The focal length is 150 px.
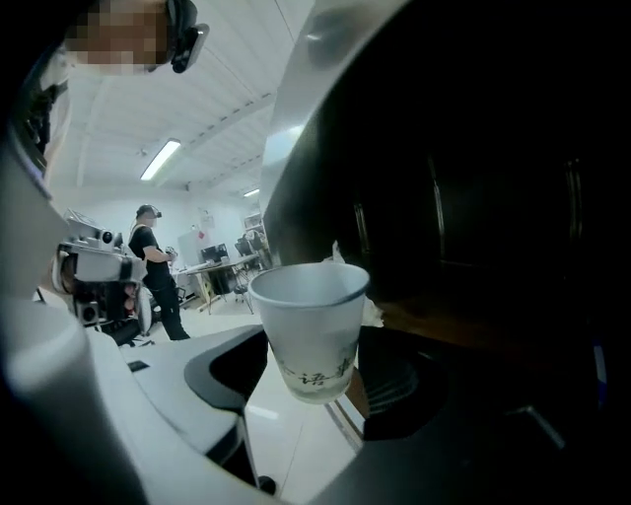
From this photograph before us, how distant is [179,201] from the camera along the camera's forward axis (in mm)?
2519

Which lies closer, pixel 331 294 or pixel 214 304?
pixel 331 294

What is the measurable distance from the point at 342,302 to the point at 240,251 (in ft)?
13.360

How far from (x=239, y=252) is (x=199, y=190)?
1872 mm

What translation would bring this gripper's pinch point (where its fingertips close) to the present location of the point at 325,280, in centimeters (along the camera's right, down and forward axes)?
(1.4, -3.3, -0.6)

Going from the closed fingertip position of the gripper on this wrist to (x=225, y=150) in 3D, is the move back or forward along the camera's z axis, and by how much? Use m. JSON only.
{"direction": "forward", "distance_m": 2.050}

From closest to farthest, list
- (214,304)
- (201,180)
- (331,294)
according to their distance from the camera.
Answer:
(331,294), (214,304), (201,180)

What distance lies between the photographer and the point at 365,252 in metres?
0.654

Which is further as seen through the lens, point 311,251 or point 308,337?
point 311,251

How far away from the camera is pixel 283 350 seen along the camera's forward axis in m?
0.071

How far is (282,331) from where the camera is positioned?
65 millimetres

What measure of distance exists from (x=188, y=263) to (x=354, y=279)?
3457 mm

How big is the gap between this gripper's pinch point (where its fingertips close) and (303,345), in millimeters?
42

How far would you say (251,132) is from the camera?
1.927 metres

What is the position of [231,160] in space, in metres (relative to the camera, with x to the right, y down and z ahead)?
(-1.736, -1.899, 2.553)

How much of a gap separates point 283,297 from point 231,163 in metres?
3.677

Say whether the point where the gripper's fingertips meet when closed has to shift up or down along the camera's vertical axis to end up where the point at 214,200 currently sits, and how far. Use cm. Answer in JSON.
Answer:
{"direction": "up", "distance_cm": 135.1}

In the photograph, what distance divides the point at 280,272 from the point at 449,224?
0.431 m

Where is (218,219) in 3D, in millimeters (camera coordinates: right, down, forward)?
(-2419, -811, 3296)

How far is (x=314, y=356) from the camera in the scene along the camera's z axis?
0.222 ft

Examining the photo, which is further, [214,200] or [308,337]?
[214,200]

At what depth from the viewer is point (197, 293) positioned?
7.325ft

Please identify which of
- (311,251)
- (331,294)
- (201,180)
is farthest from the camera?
(201,180)

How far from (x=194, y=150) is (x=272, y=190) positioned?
9.269 feet

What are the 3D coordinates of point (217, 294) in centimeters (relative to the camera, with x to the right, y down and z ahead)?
(-170.8, 74.6, 227.6)

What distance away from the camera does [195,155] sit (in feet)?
6.299

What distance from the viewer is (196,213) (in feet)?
9.400
